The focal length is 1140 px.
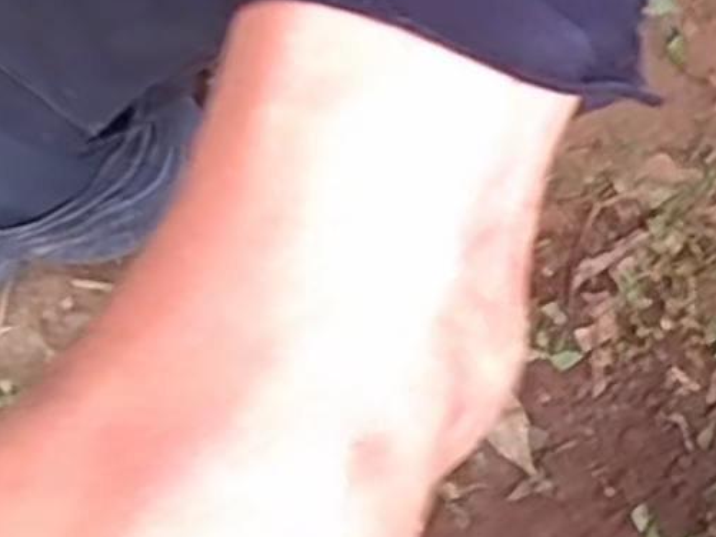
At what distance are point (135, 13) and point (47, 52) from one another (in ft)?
0.192

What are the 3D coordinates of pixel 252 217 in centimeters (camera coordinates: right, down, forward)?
(-1.3, -0.6, 14.4)

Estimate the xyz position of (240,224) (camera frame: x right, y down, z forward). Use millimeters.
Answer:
(-15, -6, 144)

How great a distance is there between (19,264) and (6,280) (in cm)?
1.4

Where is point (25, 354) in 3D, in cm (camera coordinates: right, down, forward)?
(-19.4, 5.0, 68.3)

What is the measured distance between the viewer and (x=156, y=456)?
13.7cm

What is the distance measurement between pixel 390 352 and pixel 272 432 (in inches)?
0.74

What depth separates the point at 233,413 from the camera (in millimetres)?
136

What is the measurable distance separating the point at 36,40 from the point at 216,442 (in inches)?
13.74

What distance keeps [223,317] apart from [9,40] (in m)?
0.348

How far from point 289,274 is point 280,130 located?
0.018 metres

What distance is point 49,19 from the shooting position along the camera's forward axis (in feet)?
1.421

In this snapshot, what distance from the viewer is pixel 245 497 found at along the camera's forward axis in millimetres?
134

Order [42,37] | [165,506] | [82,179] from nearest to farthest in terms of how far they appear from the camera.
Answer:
[165,506], [42,37], [82,179]

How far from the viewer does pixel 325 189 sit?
145 mm

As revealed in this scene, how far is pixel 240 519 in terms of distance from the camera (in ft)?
0.439

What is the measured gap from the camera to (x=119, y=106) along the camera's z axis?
49.6 cm

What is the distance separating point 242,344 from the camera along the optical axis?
0.140m

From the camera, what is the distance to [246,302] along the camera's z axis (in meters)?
0.141

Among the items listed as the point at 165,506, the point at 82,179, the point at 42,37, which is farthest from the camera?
the point at 82,179

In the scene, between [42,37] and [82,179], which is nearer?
[42,37]

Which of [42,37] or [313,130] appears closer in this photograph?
[313,130]
